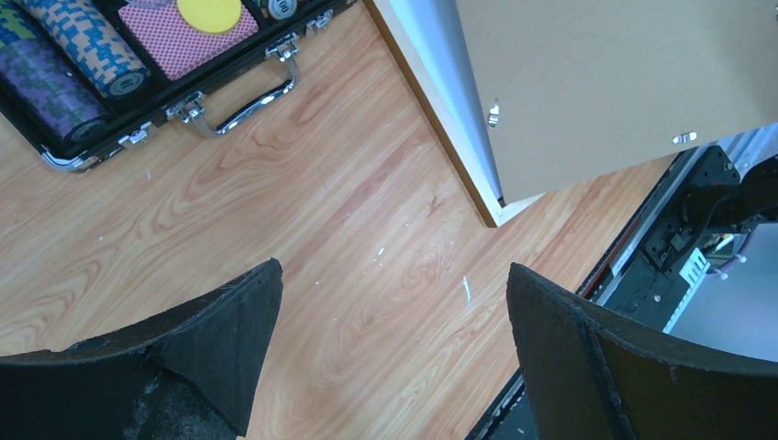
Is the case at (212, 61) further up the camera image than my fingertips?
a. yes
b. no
a
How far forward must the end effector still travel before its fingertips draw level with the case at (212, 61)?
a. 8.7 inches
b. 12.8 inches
a
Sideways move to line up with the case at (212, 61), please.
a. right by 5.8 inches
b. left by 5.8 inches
b
